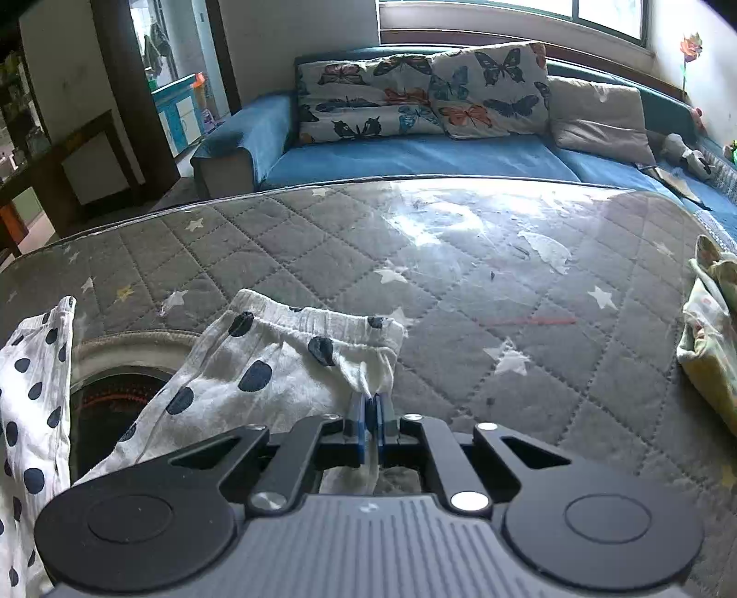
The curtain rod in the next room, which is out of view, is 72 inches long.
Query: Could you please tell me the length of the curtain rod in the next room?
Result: The curtain rod in the next room is 72 inches long.
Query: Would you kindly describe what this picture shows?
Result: A dark gripper is over a grey quilted surface with a star pattern, holding white fabric with dark dots, with a sofa and cushions by a window in the background.
Query: What distance is the cover at (461, 276) from the camera at? I need it in m. Round it. Use a full sentence.
Result: In camera coordinates, the cover at (461, 276) has a depth of 0.23 m.
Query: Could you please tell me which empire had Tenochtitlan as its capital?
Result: Tenochtitlan was the capital of the Aztec Empire.
Query: Is the camera more than 0.64 m away from the blue sofa at (415, 157)?
Result: Yep.
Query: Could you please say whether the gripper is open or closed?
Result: The gripper is closed, pinching the dotted fabric between its fingertips.
Query: Estimate the distance that separates the blue sofa at (415, 157) and the dotted trousers at (277, 364). I need it in m. Round it. Use a full sentence.
Result: The 3D distance between the blue sofa at (415, 157) and the dotted trousers at (277, 364) comes to 1.10 m.
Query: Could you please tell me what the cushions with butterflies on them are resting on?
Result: The butterfly cushions are resting on the blue sofa.
